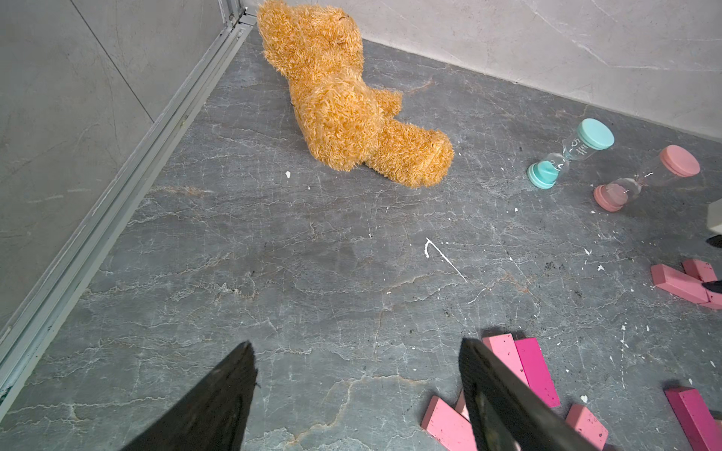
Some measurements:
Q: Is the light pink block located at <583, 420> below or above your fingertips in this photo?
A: Below.
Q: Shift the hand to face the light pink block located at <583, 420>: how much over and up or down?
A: 221 mm to the right, 194 mm down.
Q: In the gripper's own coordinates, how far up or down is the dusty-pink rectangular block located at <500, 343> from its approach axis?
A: 148 mm down.
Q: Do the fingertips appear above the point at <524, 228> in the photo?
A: No.
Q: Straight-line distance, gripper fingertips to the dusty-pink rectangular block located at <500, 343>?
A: 244 mm.
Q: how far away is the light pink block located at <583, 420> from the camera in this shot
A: 250 mm.
